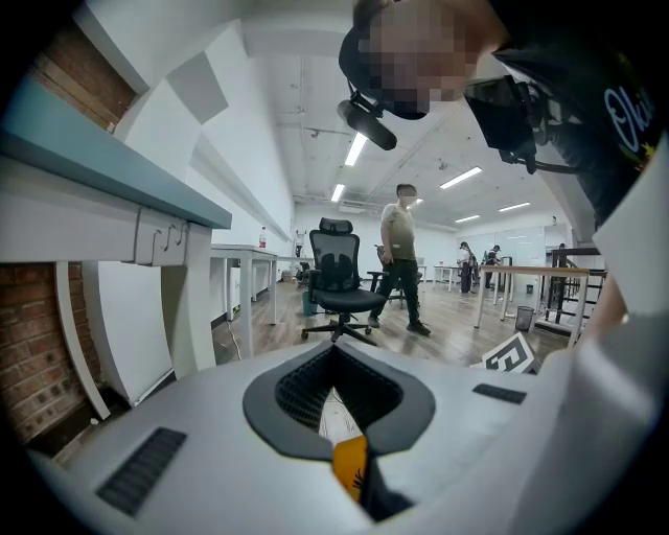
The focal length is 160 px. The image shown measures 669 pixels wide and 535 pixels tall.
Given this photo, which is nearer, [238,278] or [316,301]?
[316,301]

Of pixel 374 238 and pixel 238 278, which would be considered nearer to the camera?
pixel 238 278

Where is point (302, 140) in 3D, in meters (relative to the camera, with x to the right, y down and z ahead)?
(-0.668, -2.589, 2.818)

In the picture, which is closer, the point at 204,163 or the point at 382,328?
the point at 204,163

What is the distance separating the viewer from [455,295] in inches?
133.19

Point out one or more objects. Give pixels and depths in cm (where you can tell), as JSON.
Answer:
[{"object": "bin", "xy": [350, 466]}, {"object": "walking person", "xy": [400, 256], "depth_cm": 156.3}, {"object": "office chair", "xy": [340, 271], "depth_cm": 148.2}]

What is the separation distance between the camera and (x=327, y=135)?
271.2 centimetres

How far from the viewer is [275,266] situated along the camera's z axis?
1560 millimetres

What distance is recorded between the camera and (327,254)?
1.492 metres

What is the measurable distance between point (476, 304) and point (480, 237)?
12.165ft

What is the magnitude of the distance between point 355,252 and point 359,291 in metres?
0.407

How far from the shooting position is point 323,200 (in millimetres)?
5584

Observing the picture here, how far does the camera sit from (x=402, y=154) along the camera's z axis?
3122 millimetres

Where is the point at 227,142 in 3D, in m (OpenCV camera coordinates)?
(-0.908, -1.023, 0.994)

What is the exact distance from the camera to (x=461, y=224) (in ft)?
17.124

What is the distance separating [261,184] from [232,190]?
63.7cm

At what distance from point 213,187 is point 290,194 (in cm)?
365.7

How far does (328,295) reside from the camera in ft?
3.881
